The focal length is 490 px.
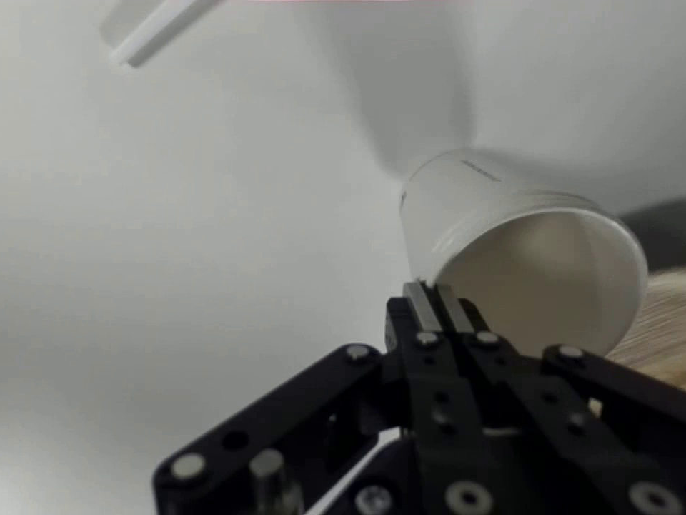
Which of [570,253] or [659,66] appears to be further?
[659,66]

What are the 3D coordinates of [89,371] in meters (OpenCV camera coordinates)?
(-0.165, 0.074, 0.315)

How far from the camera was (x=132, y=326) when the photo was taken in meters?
0.30

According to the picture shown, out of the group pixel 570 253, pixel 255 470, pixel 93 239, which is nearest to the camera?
pixel 255 470

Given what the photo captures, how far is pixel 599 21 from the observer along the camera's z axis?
0.787 ft

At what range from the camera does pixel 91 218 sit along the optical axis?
0.26m

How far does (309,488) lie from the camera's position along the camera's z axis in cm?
10.2

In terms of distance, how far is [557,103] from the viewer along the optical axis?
25.8cm

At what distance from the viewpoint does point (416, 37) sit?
0.765ft

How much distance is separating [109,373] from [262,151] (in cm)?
18.3

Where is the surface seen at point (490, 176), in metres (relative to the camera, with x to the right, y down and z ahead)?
(0.061, -0.034, 0.205)

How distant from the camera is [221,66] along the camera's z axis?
22.9cm

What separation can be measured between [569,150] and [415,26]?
11.1 centimetres

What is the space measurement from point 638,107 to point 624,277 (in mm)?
126

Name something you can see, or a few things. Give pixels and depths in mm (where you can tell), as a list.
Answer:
- cup [514, 247]
- spoon [164, 27]: 217 mm

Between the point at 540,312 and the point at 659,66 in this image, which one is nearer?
the point at 540,312

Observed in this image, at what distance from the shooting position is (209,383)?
331 mm

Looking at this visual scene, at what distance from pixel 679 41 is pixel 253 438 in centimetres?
28.2
